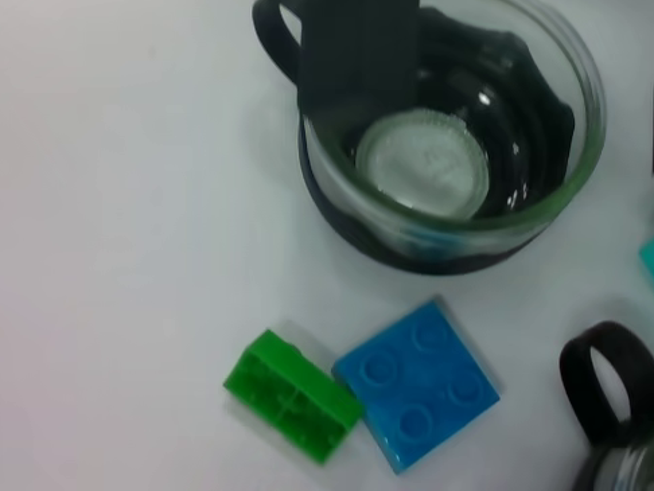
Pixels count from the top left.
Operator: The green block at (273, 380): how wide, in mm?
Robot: ~17 mm
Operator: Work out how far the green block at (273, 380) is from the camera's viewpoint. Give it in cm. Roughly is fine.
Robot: ~20 cm
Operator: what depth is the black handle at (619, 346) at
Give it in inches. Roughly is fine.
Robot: ~8 in
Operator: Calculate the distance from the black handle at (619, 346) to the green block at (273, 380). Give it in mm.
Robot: ~88 mm
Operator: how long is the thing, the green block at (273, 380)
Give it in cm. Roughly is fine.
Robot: ~3 cm
